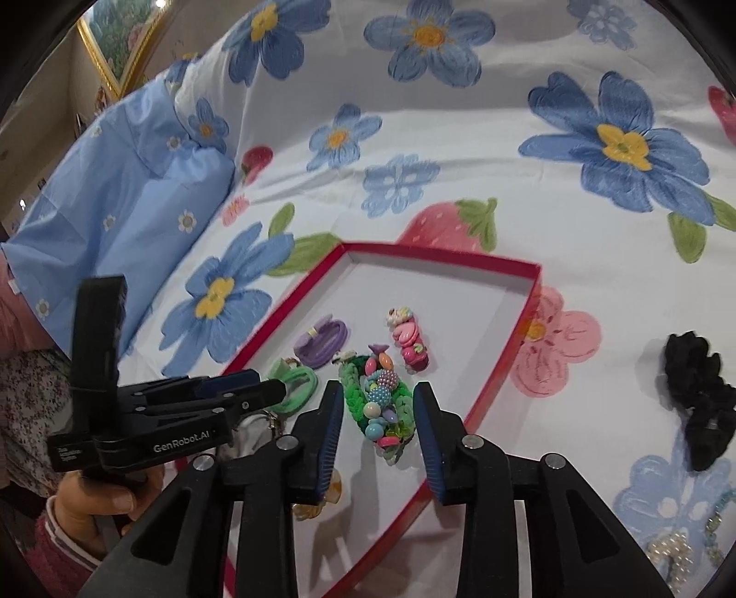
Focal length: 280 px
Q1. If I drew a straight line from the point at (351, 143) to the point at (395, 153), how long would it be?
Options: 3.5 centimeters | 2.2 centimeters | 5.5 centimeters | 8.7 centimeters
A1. 8.7 centimeters

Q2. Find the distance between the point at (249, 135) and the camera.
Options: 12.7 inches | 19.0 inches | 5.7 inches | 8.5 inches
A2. 19.0 inches

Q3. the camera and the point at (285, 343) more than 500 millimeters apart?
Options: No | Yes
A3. No

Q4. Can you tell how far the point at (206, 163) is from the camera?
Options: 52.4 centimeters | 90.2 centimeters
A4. 52.4 centimeters

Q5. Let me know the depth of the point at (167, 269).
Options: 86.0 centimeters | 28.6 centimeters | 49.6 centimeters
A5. 49.6 centimeters

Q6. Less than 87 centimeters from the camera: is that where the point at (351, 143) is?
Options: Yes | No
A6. Yes

